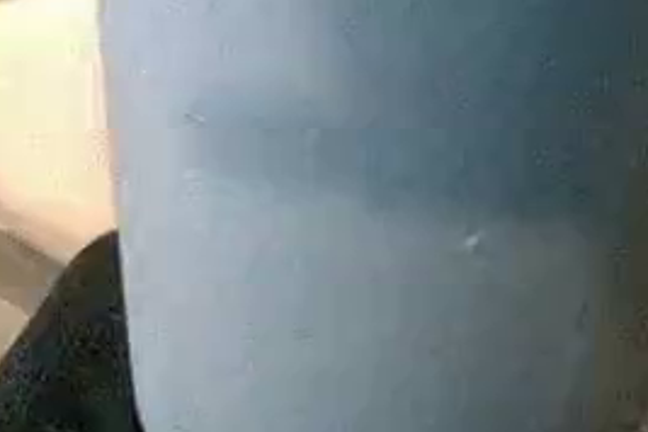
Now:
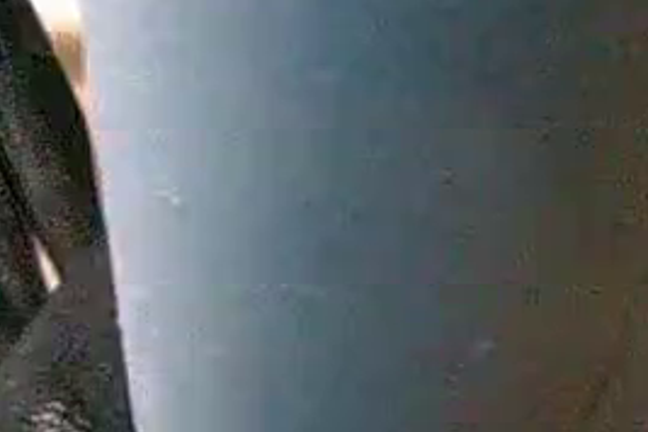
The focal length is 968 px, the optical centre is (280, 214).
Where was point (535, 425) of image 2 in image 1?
on the gripper
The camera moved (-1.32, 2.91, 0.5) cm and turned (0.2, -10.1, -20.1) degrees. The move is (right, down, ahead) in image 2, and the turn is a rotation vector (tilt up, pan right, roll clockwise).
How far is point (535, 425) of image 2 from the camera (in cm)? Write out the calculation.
Same point in image 1: it moves with the camera, so can't triangulate
Depth by eye ≈ 6.0 cm
